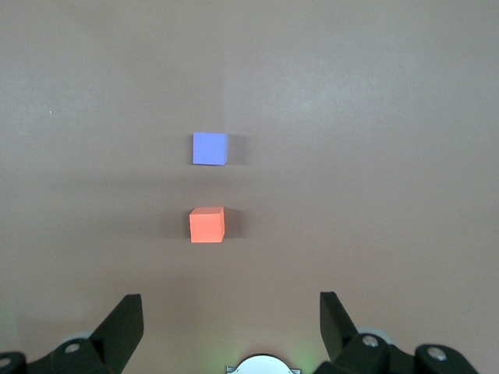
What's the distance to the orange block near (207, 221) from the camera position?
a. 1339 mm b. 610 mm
b
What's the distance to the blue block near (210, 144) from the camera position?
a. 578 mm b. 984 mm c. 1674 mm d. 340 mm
a
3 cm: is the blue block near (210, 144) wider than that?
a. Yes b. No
a
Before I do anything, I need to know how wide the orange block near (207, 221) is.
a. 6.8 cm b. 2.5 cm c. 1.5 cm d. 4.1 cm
a
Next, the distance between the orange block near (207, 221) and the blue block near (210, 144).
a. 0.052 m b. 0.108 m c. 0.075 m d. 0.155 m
d
